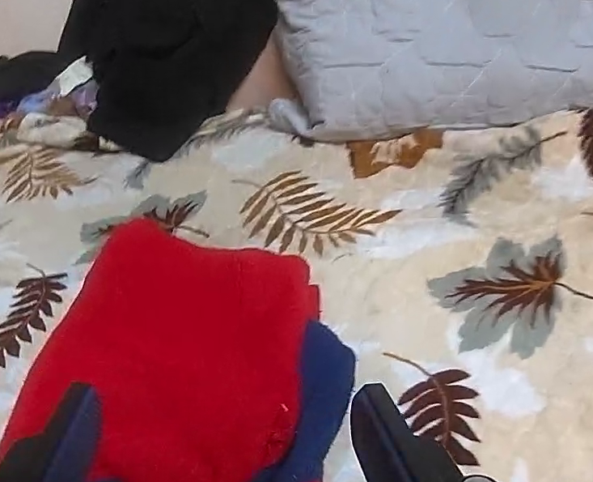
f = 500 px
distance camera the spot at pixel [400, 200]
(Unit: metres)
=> 0.525 m
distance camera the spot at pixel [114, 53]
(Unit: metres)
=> 0.730 m
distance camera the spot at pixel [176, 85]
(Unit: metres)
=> 0.691 m
